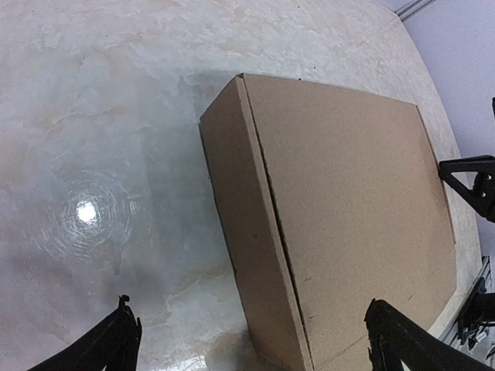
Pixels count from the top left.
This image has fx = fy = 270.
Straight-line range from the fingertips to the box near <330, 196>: 9.9 centimetres.
